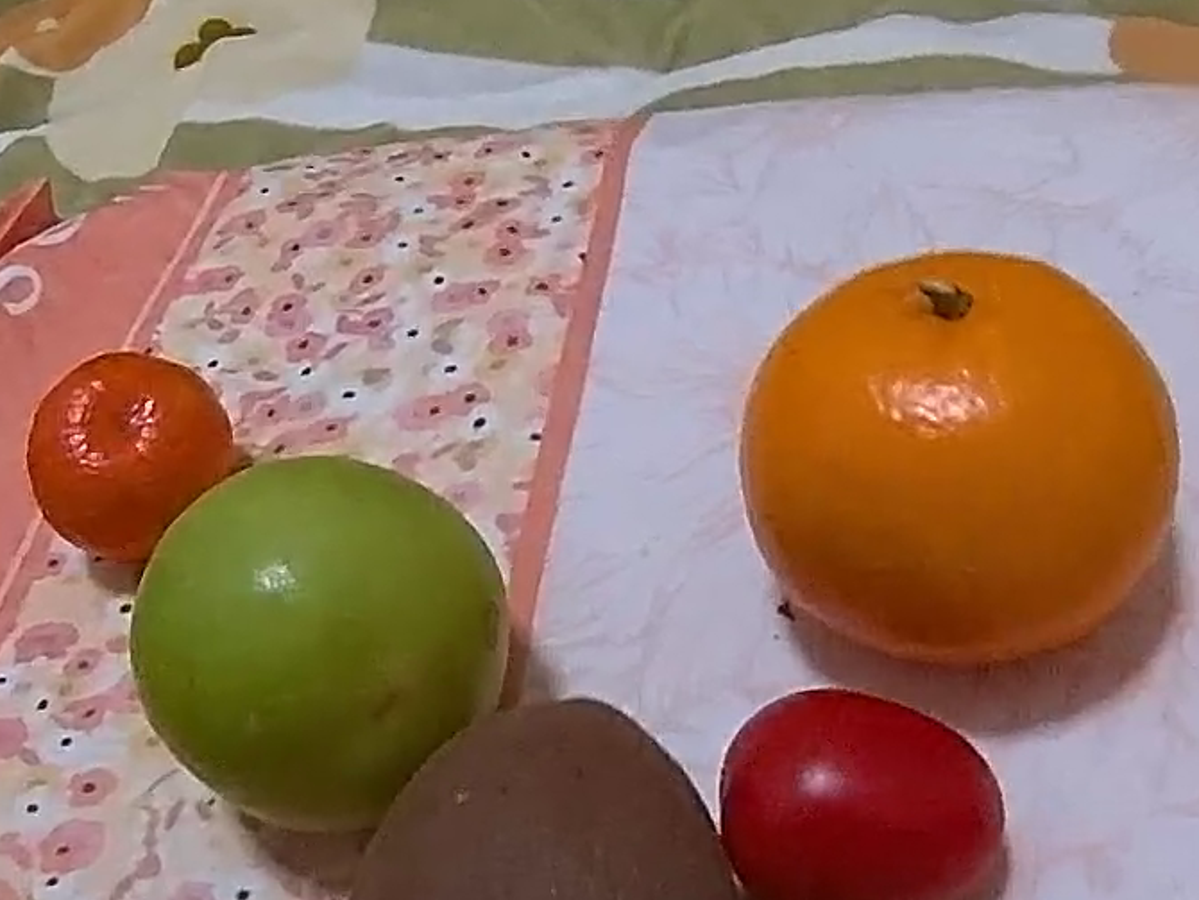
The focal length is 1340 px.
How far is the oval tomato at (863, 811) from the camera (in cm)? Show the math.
Physical size ≈ 3.6 cm
Edges: (718, 811), (1004, 811)
Size in the image = 1004 − 718 = 286 px
Depth = focal length × physical size / size in the image = 1340 × 3.6 / 286 = 16.9 cm
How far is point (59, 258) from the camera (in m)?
0.33
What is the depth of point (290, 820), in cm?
18.5
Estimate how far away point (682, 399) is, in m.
0.24
